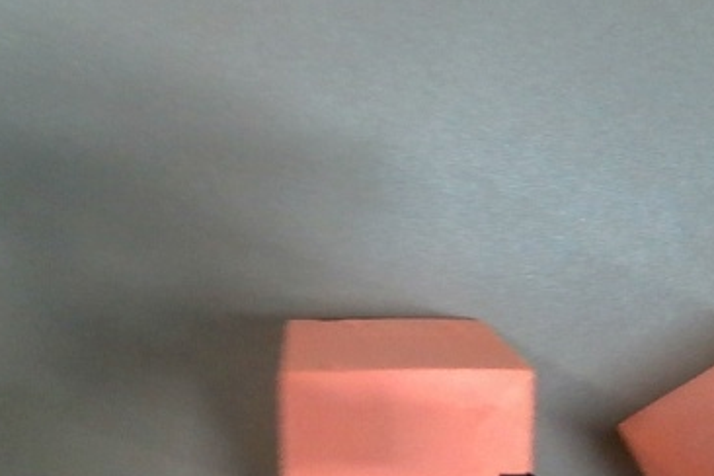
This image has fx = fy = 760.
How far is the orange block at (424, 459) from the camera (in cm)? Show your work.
Physical span ≈ 6.2 cm
Edge pixels: (279, 459), (533, 459)
Span in pixels = 533 − 279 = 254 px
Depth = focal length × physical span ÷ span in pixels = 760 × 6.2 ÷ 254 = 18.6 cm
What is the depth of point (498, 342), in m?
0.21
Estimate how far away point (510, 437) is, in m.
0.18
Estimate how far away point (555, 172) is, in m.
0.24
